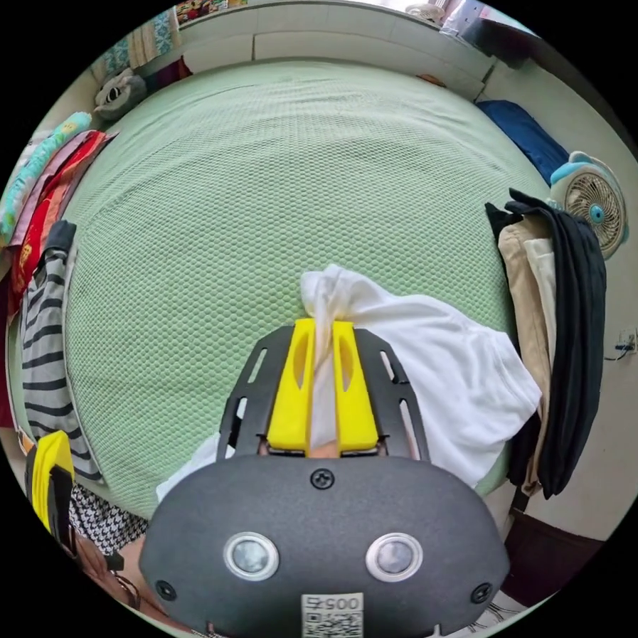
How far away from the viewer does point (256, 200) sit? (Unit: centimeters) It's roughly 20.8 cm from the lens.
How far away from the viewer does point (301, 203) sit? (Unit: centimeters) It's roughly 20.9 cm from the lens.
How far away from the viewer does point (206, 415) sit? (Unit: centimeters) It's roughly 16.3 cm from the lens.
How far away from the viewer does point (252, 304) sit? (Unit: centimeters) It's roughly 18.4 cm from the lens.
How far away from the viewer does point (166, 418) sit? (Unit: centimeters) It's roughly 15.9 cm from the lens.
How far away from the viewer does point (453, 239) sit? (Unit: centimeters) It's roughly 21.4 cm from the lens.
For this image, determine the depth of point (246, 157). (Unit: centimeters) About 22.4 cm.
